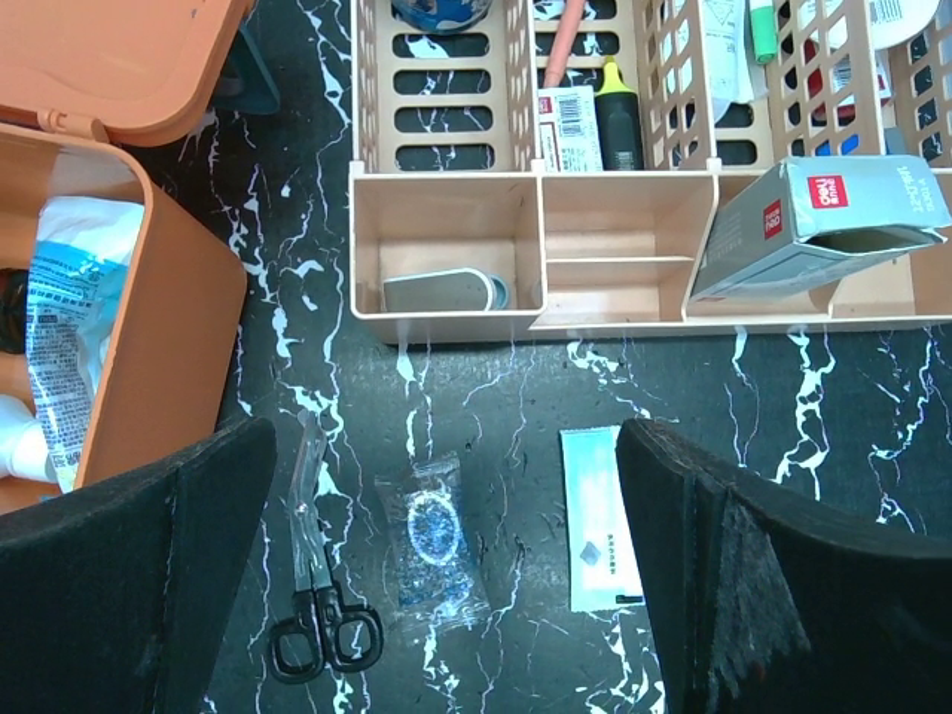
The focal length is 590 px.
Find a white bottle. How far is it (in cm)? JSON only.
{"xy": [24, 454], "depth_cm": 28.0}
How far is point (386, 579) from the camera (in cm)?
32.4
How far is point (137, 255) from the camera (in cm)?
20.9
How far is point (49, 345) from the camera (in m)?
0.250
